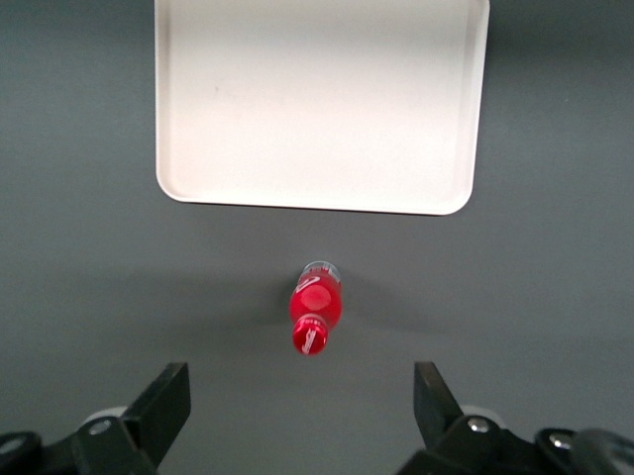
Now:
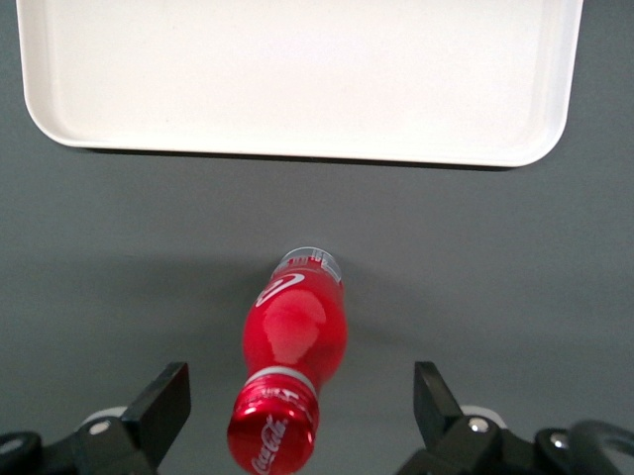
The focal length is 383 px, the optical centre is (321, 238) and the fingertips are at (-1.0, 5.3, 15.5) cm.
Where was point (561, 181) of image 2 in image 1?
[473, 222]
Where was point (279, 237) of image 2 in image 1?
[303, 255]
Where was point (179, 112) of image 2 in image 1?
[244, 180]
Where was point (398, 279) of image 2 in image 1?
[376, 281]
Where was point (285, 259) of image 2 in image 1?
[307, 268]
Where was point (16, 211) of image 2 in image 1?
[143, 240]
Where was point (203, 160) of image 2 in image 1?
[258, 209]
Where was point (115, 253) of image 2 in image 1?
[200, 267]
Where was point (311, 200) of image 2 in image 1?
[322, 233]
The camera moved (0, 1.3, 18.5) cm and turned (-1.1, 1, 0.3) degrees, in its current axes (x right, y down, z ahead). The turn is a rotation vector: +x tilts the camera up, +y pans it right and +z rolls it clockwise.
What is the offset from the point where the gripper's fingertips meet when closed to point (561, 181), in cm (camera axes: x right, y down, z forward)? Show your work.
In image 1: (473, 222)
Lens distortion: small
With the camera's turn undone = (473, 222) rotated by (1.1, -1, -0.3) degrees = (465, 214)
Parallax in x = 465 - 561 = -96 px
Pixels from centre = 465 - 321 = 144 px
Depth = (focal length × move right - pixels from centre × move ahead) / parallax = (383 × 0 - 144 × 18.5) / (-96) = (0 - 2664) / (-96) = -2664 / (-96) = 27.8 cm
Right of the camera = (x - centre x) × depth / focal length = (561 - 321) × 27.8 / 383 = 17.4 cm
Down from the camera = (y - centre y) × depth / focal length = (181 - 238) × 27.8 / 383 = -4.1 cm
From the fingertips = (right, down, depth) - fingertips = (17.4, -4.1, 27.8) - (-1.0, 5.3, 15.5) = (18.4, -9.4, 12.3) cm
Would the fingertips close on that exact spot? no
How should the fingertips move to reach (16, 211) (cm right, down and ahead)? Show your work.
In image 1: (143, 240)
Lens distortion: small
With the camera's turn undone = (143, 240) rotated by (1.1, -1, -0.3) degrees = (135, 234)
Parallax in x = 135 - 16 = 119 px
Pixels from centre = 135 - 321 = -186 px
Depth = (focal length × move right - pixels from centre × move ahead) / parallax = (383 × 0 - (-186) × 18.5) / 119 = (0 - (-3441)) / 119 = 3441 / 119 = 28.9 cm
Right of the camera ≈ -23.3 cm
Down from the camera ≈ -2.1 cm
From the fingertips = (right, down, depth) - fingertips = (-23.3, -2.1, 28.9) - (-1.0, 5.3, 15.5) = (-22.3, -7.4, 13.4) cm
Would the fingertips close on that exact spot? no
